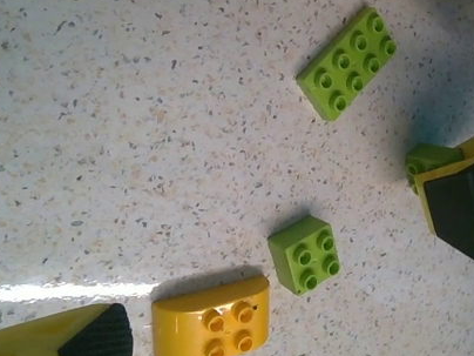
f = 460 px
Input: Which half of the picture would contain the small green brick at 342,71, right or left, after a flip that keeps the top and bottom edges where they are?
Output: Left
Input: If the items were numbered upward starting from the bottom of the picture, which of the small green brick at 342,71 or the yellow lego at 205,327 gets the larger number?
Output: The small green brick
